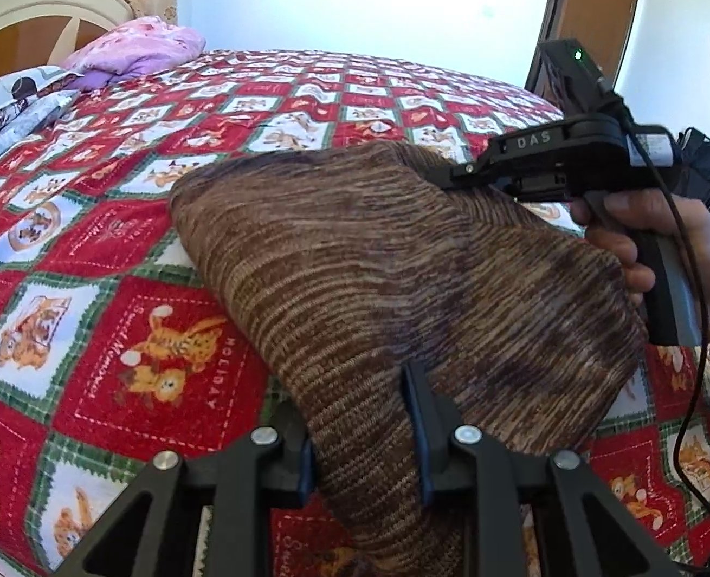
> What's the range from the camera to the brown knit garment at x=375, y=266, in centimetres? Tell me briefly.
I'd say 14.3 centimeters.
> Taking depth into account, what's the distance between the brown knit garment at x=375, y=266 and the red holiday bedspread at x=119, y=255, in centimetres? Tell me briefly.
Looks like 15.9 centimeters.
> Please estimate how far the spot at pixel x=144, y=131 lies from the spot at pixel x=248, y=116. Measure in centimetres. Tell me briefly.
I'd say 14.8 centimeters.
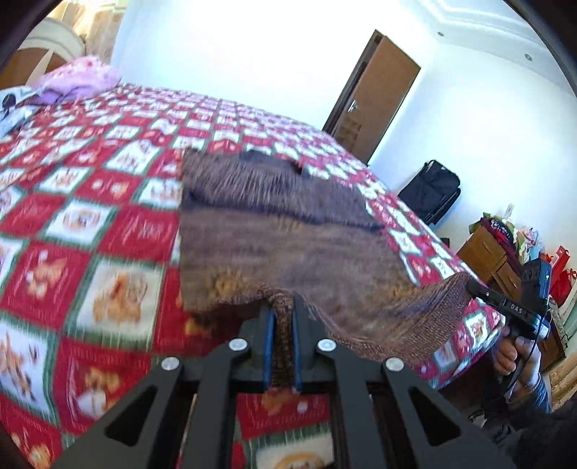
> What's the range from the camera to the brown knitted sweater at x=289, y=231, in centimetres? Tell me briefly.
I'd say 32.6 centimeters.
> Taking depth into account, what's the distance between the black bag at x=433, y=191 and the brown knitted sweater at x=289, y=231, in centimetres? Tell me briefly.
Looks like 219.1 centimeters.
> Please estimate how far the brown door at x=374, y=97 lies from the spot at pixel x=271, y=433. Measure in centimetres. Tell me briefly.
I'd say 295.8 centimeters.
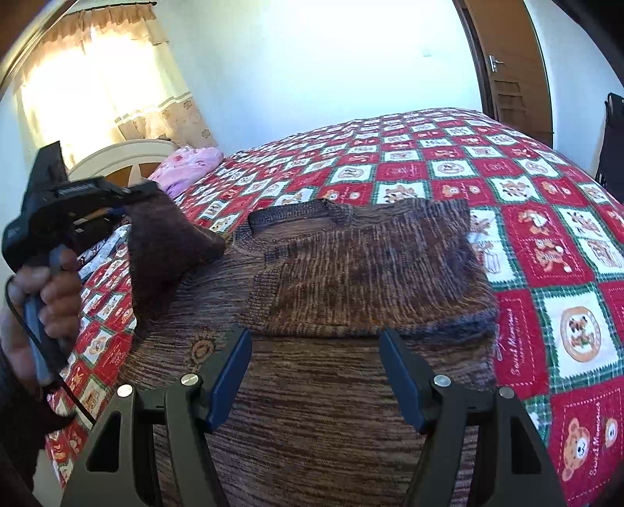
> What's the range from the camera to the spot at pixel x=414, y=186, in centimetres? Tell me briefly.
I'd say 34.1 centimeters.
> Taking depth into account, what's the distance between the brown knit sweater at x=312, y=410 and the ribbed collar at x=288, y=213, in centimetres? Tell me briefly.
Looks like 29.5 centimeters.
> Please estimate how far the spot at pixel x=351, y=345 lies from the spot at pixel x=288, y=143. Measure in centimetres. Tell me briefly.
I'd say 110.5 centimeters.
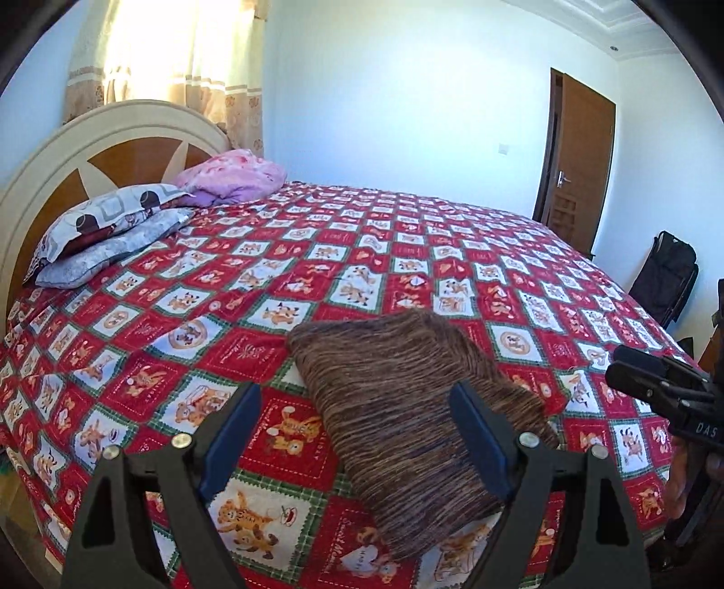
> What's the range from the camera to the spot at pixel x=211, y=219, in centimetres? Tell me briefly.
I'd say 80.8 centimeters.
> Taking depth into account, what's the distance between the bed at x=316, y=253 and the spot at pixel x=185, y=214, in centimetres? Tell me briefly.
Looks like 49.4 centimeters.
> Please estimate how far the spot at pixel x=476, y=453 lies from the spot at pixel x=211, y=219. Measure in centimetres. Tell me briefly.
I'd say 96.1 centimeters.
